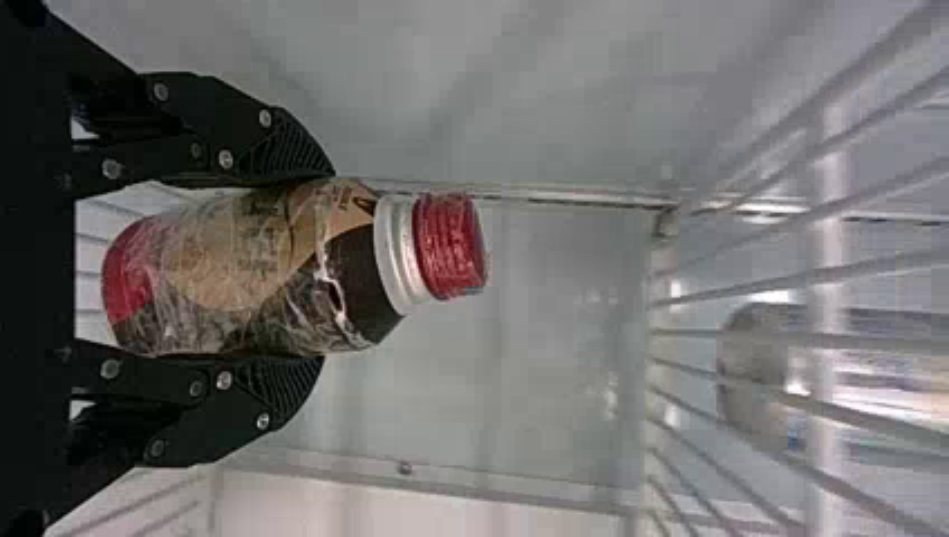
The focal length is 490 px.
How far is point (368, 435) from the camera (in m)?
0.328
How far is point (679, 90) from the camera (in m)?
0.160
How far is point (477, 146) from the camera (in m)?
0.228
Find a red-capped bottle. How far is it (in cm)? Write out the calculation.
Pixel: (285, 271)
Edge pixels: (285, 188), (302, 355)
Size in pixels = sqrt((302 - 285)^2 + (355 - 188)^2) = 168 px
Actual size ≈ 5.0 cm
Distance = focal length * actual size / size in pixels = 490 * 5.0 / 168 = 14.6 cm
